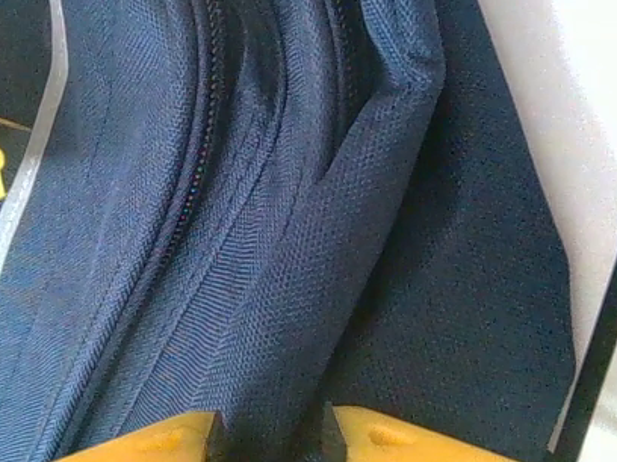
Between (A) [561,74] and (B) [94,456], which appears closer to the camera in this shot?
(B) [94,456]

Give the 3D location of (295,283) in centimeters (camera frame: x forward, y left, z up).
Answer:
(9.9, 0.2, -0.9)

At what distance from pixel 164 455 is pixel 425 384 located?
47 mm

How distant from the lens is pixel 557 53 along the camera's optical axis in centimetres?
10.9

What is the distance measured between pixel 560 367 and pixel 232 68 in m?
0.080

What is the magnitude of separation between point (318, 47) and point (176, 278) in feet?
0.176

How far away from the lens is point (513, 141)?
0.108 metres

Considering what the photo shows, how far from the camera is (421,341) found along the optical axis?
0.338ft

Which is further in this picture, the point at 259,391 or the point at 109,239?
the point at 109,239

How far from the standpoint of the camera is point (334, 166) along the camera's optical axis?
101 millimetres

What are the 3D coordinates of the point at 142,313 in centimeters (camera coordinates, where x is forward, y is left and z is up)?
(12.5, 3.5, -1.8)

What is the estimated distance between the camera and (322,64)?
105 mm

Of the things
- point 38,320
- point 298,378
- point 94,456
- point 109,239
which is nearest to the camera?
point 94,456

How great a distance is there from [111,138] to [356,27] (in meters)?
0.066

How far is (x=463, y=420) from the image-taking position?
0.103 metres

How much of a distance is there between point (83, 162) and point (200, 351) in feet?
0.214

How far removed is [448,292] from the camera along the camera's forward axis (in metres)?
0.104

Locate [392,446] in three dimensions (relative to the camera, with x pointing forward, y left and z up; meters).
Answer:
(0.078, -0.011, -0.028)

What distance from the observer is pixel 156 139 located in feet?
0.400

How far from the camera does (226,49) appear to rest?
0.114m

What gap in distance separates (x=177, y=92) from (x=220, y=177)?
19mm

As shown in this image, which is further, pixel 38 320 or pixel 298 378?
pixel 38 320

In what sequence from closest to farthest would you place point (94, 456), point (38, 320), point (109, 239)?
point (94, 456) < point (109, 239) < point (38, 320)
